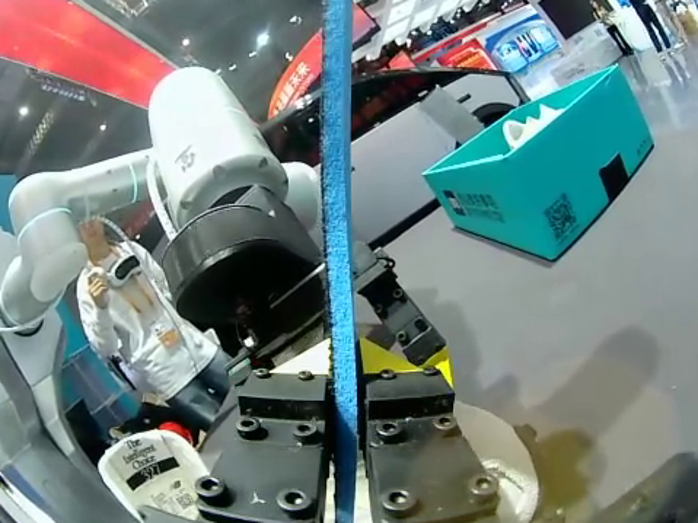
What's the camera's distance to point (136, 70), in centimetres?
360
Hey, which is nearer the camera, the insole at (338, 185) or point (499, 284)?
insole at (338, 185)
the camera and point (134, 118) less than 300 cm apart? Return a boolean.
false
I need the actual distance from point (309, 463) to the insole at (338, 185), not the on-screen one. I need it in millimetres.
69
